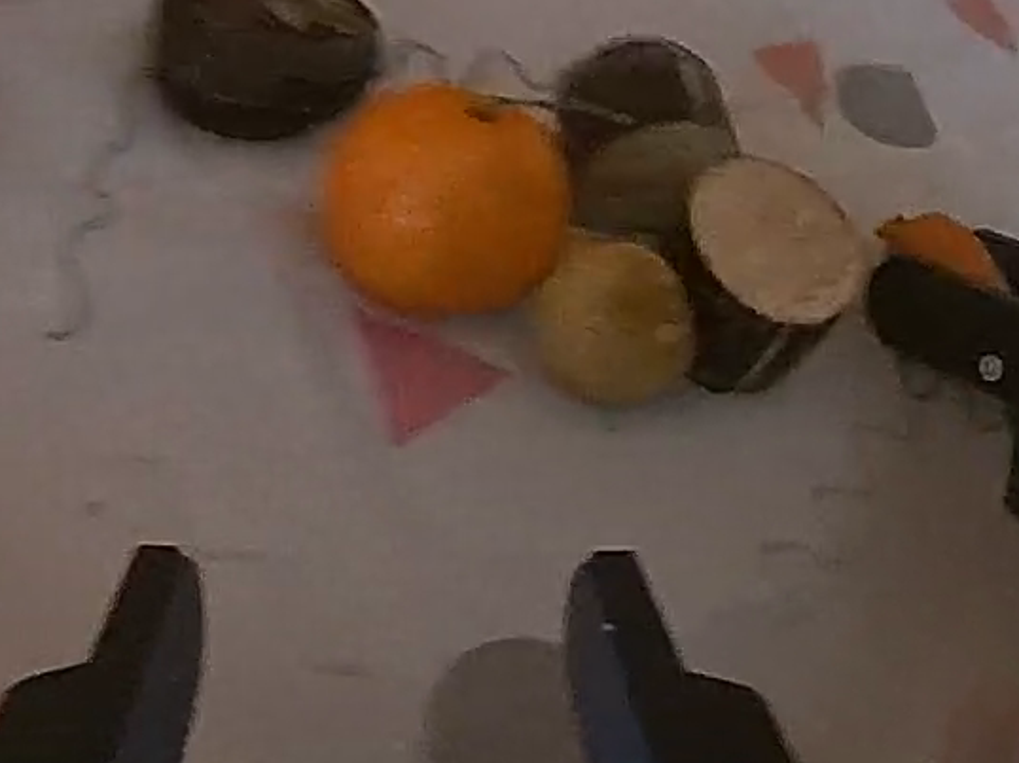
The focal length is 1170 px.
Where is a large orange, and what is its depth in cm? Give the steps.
Pixel: (446, 186)
Endpoints: (321, 199), (569, 199)
Size in the image = 569 - 321 = 248 px
Actual size ≈ 4.1 cm
Depth = focal length × actual size / size in the image = 1170 × 4.1 / 248 = 19.3 cm
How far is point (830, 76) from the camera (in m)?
0.266
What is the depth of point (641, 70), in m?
0.209
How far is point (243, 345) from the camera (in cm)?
18.5
